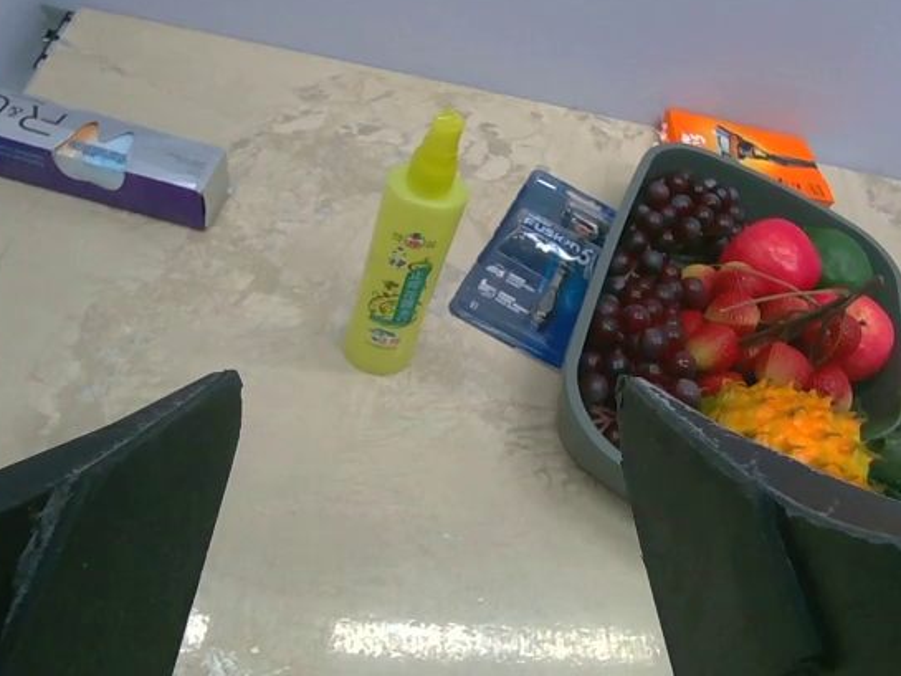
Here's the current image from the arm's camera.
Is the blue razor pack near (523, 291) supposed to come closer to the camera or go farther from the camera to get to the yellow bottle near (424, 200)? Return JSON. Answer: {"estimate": "closer"}
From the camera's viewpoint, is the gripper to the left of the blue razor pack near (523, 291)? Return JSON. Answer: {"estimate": true}
